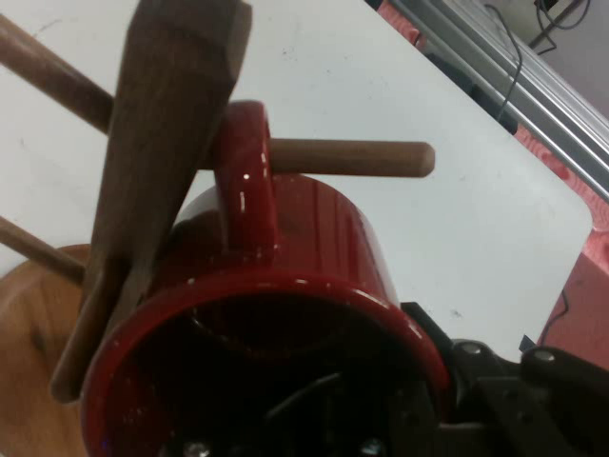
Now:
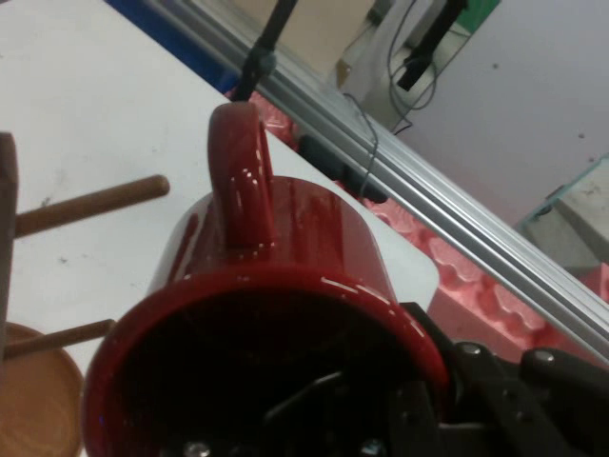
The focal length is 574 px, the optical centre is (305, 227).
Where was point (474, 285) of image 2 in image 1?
[604, 235]
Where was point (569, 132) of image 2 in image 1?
out of view
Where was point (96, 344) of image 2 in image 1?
hidden
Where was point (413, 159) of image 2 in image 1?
[560, 85]
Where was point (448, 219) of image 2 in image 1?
[594, 158]
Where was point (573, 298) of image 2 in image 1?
out of view
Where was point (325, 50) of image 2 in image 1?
out of view
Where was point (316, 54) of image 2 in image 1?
out of view
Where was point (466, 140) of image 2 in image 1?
out of view
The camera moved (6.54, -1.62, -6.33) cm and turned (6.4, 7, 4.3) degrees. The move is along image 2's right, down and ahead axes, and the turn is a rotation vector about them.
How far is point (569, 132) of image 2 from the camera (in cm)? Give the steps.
Match in image 1: out of view, so can't triangulate
Depth by eye ≈ 97.6 cm
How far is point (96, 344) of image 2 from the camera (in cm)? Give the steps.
Match in image 1: hidden, so can't triangulate
Depth by eye ≈ 49.2 cm
